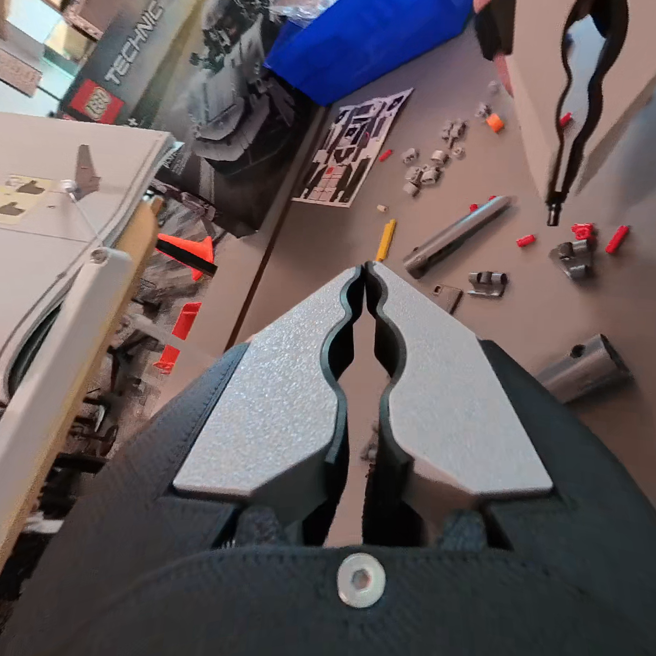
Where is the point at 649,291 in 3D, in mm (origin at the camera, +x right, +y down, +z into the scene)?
(153, -18, 171)

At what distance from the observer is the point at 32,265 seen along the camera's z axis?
0.284m

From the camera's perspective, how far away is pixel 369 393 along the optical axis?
11.38 inches

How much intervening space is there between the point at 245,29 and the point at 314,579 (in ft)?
2.181

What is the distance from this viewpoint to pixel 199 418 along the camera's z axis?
79 mm

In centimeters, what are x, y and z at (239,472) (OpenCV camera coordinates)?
(-1.4, 2.4, 6.9)

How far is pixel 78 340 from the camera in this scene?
10.58 inches

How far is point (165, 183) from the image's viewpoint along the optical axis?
0.541 metres

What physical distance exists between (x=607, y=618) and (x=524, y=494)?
1.9cm

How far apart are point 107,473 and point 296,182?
21.41 inches

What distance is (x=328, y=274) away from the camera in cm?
39.6

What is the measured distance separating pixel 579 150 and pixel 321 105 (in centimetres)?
52.7

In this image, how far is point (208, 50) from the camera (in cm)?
51.3

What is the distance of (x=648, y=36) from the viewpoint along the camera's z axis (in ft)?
0.421

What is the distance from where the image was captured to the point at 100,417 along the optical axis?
3.770m

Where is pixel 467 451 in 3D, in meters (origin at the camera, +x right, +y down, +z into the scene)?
(0.025, 0.021, 0.069)
